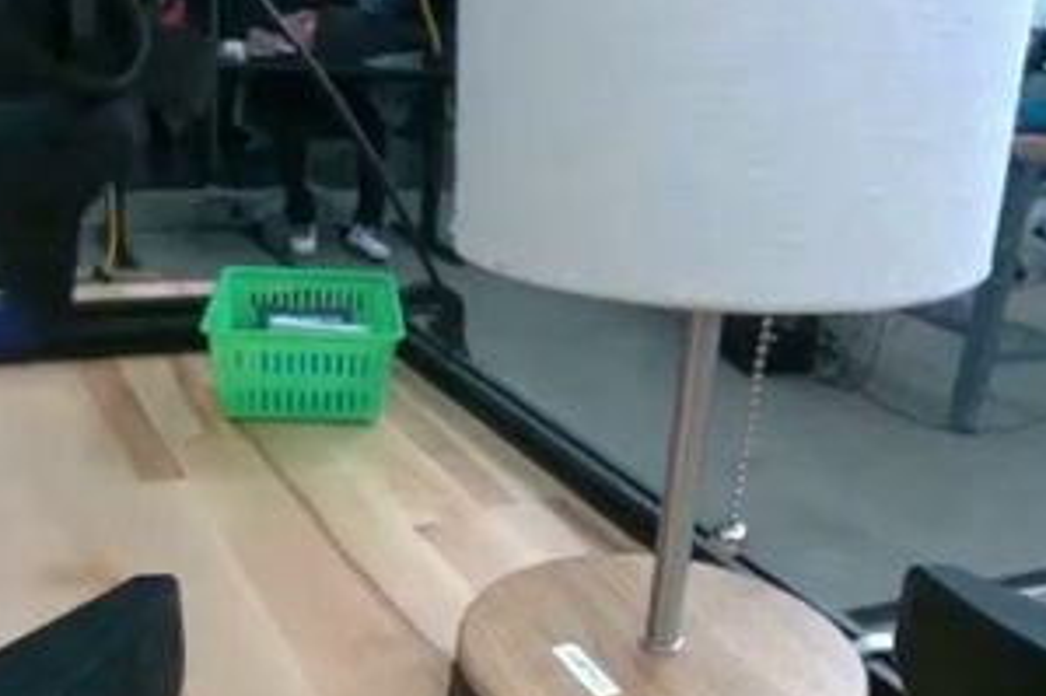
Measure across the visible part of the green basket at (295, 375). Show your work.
Real size ≈ 10.1 cm
Edge pixels: (210, 341), (392, 348)
Size in the image = √((392 - 210)² + (348 - 341)²) = 182 px
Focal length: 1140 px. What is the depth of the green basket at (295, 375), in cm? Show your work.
Depth = focal length × real size / size in the image = 1140 × 10.1 / 182 = 63.3 cm
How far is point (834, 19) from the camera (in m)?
0.25
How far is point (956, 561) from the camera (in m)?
2.51
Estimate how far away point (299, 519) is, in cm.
54.2
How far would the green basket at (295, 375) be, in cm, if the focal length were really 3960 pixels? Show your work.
Depth = focal length × real size / size in the image = 3960 × 10.1 / 182 = 219.8 cm
